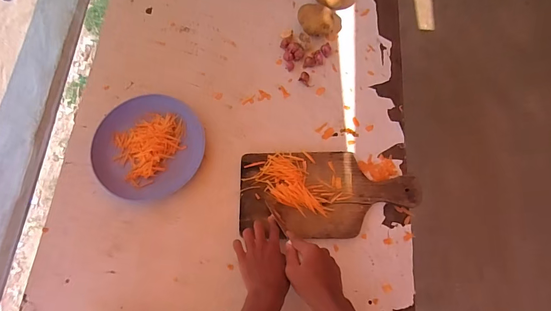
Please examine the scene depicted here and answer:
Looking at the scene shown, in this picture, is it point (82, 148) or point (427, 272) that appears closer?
point (82, 148)

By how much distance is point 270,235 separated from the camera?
23.75 inches

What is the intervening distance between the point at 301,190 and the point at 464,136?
1128 millimetres

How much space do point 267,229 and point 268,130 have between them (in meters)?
0.215

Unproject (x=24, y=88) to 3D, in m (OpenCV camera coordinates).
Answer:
(-0.549, -0.146, 0.749)

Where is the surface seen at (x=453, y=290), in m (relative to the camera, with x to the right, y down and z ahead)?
(0.666, 0.504, 1.283)

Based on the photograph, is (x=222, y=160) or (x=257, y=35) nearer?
(x=222, y=160)

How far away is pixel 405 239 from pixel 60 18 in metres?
0.972

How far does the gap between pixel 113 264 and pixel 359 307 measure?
45.7 centimetres

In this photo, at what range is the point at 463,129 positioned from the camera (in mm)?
1473

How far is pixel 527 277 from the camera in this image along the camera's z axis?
1304mm

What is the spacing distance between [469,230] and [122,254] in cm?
133.9

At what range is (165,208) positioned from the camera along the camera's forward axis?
0.677 meters

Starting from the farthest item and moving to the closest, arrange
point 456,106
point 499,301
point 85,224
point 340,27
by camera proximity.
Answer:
point 456,106
point 499,301
point 340,27
point 85,224

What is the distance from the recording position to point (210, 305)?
61.8 cm

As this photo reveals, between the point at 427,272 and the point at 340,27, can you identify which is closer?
the point at 340,27

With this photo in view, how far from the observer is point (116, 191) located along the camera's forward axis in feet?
2.218

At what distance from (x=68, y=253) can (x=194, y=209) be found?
0.784 feet

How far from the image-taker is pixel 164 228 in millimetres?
664

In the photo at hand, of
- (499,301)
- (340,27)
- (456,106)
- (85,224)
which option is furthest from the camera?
(456,106)

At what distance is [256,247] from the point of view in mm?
575

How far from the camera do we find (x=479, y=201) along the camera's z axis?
1.423 m

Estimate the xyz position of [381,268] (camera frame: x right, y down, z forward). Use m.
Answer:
(0.194, 0.207, 0.627)
